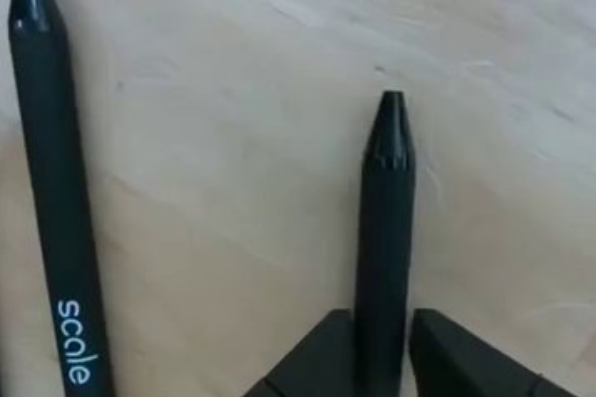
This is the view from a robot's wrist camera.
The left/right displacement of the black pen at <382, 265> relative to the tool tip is 0.3 centimetres left.
